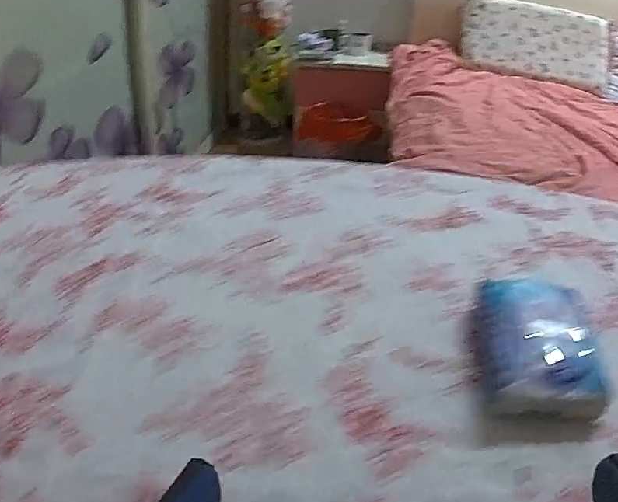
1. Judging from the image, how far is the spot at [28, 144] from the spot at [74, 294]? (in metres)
0.998 metres or so.
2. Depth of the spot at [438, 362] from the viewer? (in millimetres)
The camera is 207 millimetres from the spot at [438, 362].
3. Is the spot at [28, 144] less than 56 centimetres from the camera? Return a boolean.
False
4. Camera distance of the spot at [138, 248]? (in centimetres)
About 28.6 centimetres from the camera.
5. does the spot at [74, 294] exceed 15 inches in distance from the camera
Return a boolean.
False
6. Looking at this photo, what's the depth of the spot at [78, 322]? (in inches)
It's 9.2 inches away.
